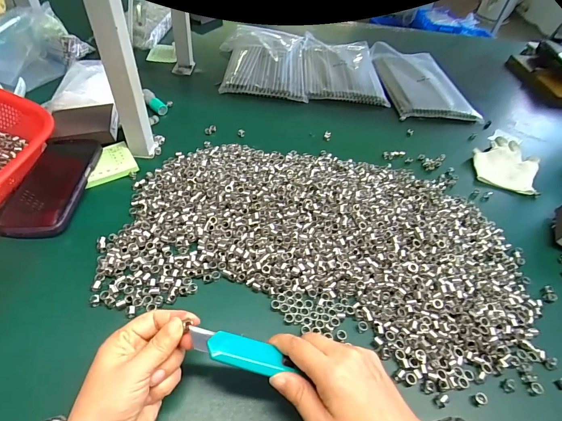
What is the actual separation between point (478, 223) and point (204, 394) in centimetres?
42.0

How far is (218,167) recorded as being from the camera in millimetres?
476

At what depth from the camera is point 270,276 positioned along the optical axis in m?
0.373

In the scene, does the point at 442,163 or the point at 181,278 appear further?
the point at 442,163

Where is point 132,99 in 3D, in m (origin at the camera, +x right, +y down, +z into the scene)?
(-0.203, -0.152, 0.438)

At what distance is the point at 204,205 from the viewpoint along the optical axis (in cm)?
43.3

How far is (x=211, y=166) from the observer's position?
0.475 metres

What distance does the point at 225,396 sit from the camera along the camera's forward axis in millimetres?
296

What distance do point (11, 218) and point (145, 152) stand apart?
0.189 meters

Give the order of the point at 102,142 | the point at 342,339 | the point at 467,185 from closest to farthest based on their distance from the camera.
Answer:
the point at 342,339 < the point at 102,142 < the point at 467,185

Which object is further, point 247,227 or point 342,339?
point 247,227

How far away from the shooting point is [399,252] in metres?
0.405

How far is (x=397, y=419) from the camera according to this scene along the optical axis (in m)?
0.230

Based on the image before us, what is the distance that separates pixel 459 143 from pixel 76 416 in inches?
27.39

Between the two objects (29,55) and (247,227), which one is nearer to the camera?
(247,227)

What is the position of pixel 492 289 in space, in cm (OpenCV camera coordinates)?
(25.8, 9.7, 39.2)

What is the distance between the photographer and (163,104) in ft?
1.976

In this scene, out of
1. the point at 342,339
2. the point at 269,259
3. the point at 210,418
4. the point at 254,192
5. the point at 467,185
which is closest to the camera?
the point at 210,418

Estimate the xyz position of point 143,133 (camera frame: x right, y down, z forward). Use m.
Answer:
(-0.206, -0.116, 0.482)

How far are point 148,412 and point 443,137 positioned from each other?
2.167 feet

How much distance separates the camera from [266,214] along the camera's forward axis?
421 mm

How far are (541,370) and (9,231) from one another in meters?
0.627

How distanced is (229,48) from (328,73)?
278 millimetres
